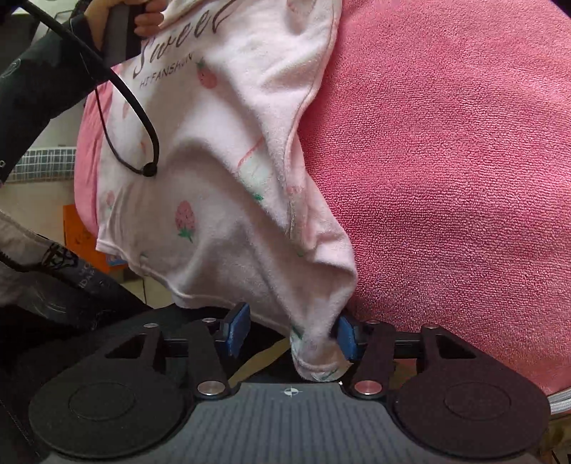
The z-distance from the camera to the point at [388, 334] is 8.5 centimeters.
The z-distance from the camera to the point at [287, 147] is 12.8 centimeters.
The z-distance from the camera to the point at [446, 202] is 10.4 centimeters.
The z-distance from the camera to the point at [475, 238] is 9.8 centimeters.
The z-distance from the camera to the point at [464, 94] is 9.0 centimeters.
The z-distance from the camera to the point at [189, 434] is 4.0 centimeters.
